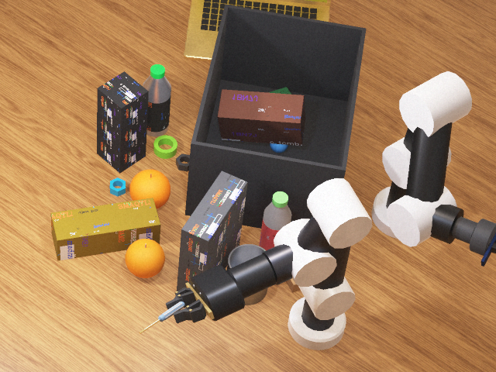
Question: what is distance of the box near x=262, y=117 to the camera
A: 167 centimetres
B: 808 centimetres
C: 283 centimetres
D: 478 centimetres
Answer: C

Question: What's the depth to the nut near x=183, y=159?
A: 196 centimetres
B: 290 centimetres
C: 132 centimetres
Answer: B

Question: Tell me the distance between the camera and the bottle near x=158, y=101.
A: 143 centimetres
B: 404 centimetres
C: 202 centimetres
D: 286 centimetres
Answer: D

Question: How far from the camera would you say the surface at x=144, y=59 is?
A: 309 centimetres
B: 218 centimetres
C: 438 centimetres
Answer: A

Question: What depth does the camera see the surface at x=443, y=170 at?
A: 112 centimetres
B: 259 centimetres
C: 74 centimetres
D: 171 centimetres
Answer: B

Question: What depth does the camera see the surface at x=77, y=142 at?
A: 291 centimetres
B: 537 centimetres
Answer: A

